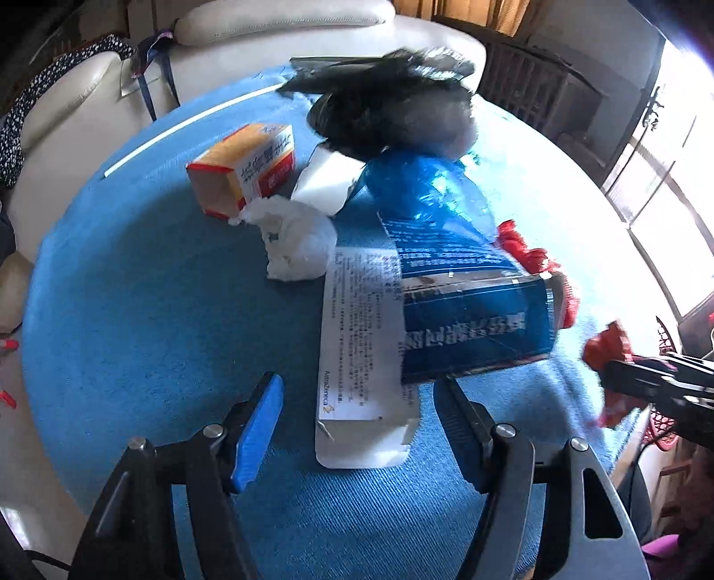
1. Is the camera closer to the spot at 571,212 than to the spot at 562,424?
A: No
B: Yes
A
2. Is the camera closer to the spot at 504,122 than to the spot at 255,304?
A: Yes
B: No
B
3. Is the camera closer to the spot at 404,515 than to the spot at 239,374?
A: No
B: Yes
B
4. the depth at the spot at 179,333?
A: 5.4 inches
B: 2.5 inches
A
